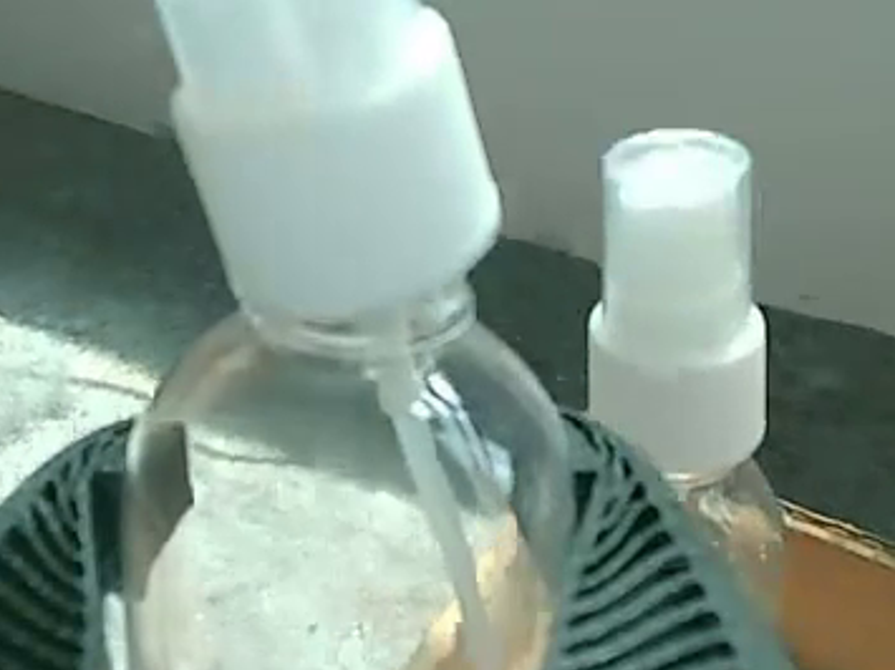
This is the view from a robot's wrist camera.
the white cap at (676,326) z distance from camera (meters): 0.134
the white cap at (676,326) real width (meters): 0.018
